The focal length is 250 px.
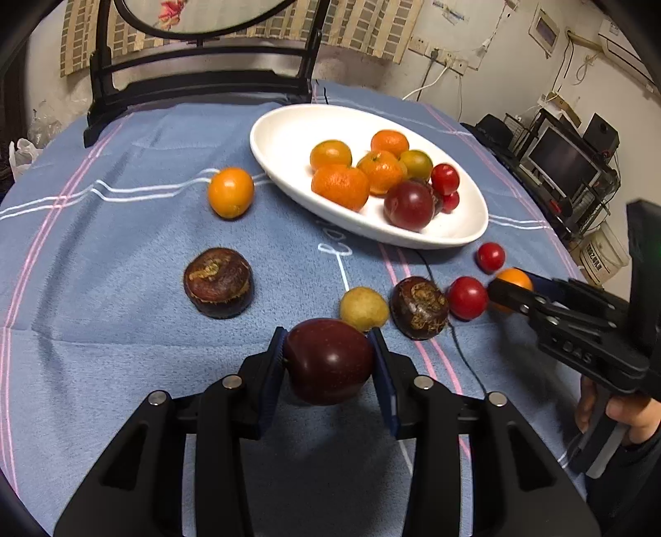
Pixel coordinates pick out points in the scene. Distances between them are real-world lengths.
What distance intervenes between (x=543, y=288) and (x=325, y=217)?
0.623 ft

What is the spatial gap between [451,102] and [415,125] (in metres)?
0.907

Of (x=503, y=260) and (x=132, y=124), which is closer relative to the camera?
(x=503, y=260)

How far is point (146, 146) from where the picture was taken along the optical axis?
212 millimetres

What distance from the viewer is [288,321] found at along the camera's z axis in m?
0.143

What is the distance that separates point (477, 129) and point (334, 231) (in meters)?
1.253

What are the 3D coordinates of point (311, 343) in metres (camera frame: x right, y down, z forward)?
(-0.006, 0.028, 0.094)

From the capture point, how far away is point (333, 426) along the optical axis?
0.367 feet

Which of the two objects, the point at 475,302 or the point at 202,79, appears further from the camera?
the point at 202,79

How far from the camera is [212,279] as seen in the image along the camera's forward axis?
0.407 ft

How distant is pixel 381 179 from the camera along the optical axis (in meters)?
0.207

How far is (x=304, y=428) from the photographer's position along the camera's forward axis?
4.26 inches

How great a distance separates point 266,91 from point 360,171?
0.272m

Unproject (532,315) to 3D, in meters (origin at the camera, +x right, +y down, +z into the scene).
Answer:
(0.135, 0.029, 0.125)

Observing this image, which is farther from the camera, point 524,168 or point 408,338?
point 524,168

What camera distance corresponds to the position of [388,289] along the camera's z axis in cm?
17.3

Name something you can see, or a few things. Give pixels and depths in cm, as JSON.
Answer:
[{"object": "dark red plum", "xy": [329, 360], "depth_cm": 9.0}, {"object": "small yellow fruit", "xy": [364, 308], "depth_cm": 13.7}, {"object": "red tomato", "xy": [467, 298], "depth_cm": 16.0}, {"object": "orange fruit", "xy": [512, 279], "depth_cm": 16.1}]

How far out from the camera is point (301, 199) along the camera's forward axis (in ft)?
0.537
